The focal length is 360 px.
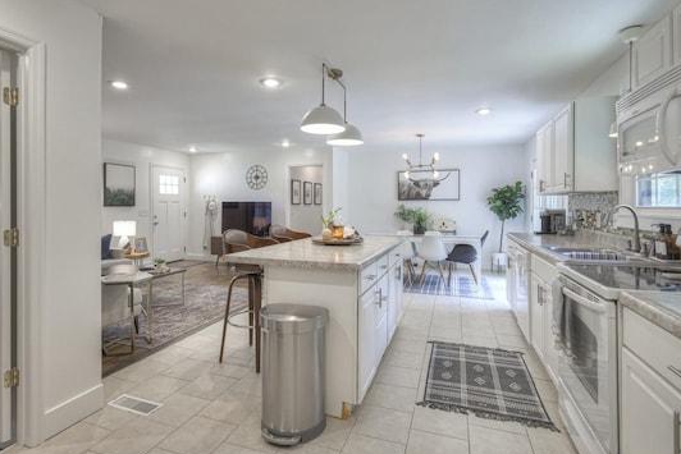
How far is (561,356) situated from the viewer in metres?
2.08

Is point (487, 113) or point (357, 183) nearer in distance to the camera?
point (487, 113)

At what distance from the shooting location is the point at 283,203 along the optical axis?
7.42 metres

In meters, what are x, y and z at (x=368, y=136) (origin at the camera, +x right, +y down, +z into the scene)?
(0.44, -1.50, 5.93)

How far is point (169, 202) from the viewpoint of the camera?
7.41 metres

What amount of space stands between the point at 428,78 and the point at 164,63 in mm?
2281

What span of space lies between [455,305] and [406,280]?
1317 mm

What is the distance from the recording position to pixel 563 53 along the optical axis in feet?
9.15

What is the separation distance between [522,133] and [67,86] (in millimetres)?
5873

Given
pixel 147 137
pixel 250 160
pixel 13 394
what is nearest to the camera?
pixel 13 394

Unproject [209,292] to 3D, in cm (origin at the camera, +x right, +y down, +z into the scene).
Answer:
(-182, 89, 497)

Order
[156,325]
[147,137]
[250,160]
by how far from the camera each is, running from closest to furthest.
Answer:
[156,325] < [147,137] < [250,160]

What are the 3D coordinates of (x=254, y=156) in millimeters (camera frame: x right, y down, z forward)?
(-1856, -1506, 7598)

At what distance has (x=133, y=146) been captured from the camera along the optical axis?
649 centimetres

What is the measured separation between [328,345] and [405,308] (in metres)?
2.41

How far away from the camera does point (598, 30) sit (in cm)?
242

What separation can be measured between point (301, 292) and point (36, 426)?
1495mm

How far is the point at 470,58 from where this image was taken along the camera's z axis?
285 centimetres

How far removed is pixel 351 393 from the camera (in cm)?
211

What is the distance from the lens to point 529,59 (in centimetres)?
290

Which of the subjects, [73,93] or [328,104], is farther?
[328,104]

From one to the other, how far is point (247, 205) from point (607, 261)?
20.5ft
